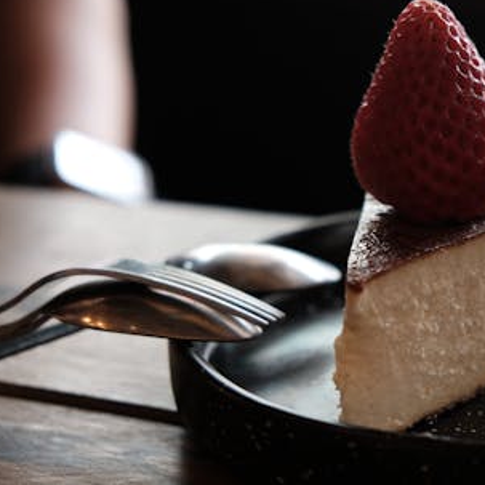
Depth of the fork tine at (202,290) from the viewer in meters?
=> 0.347
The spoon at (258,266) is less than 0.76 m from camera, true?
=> Yes
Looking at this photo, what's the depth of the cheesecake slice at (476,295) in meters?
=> 0.378
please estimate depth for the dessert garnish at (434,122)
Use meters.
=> 0.359
